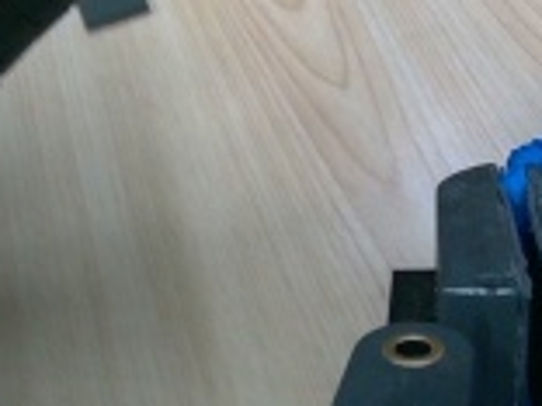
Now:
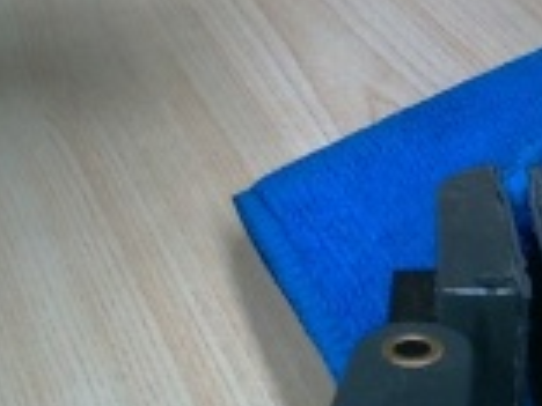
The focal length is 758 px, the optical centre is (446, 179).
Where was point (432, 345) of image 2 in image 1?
on the gripper
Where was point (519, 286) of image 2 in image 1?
on the gripper
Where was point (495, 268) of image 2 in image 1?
on the gripper
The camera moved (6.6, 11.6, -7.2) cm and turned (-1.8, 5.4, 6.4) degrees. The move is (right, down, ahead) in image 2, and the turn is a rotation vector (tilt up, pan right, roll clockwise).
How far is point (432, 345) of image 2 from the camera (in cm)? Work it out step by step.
Same point in image 1: it moves with the camera, so can't triangulate
Depth by eye ≈ 7.1 cm
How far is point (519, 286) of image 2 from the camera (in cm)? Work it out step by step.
Same point in image 1: it moves with the camera, so can't triangulate
Depth by eye ≈ 7.8 cm
